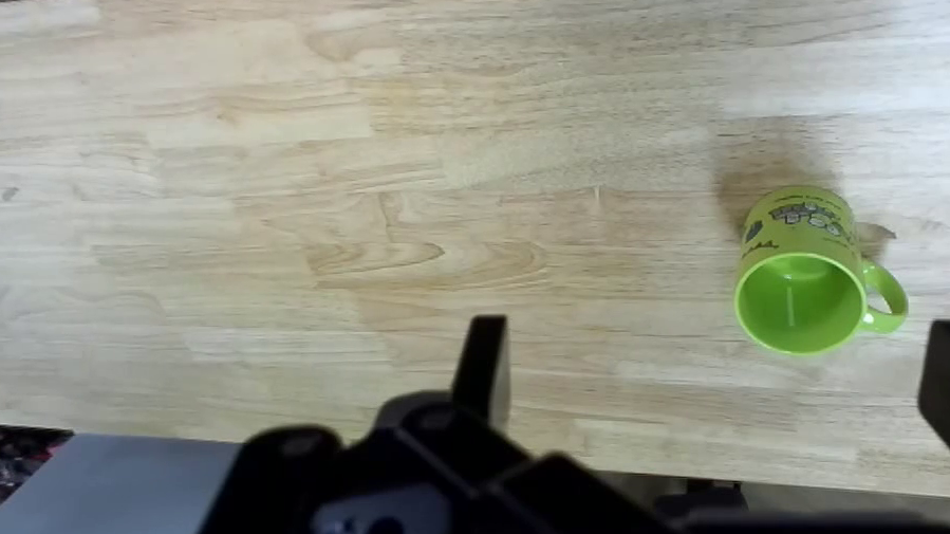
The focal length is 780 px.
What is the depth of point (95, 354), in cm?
89.0
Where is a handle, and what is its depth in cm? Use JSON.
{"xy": [883, 321], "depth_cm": 53.2}
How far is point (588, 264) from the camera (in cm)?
65.9
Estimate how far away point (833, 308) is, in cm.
55.7
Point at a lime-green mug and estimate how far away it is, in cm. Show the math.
Location: (808, 277)
Opposite edges: (787, 187), (833, 346)
Size in the image = sqrt((833 - 787)**2 + (346 - 187)**2) = 166 px
Actual size ~ 12.0 cm
Depth = focal length * actual size / size in the image = 780 * 12.0 / 166 = 56.4 cm
